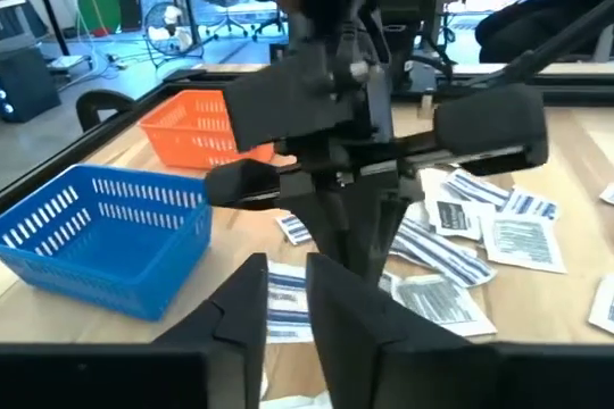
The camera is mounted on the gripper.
> hmm, the blue-striped packet at pixel (527, 203)... left of my hand or right?
right
> tcp to the blue-striped packet at pixel (527, 203) along the approach axis, how far
[mm] Just the number.
199
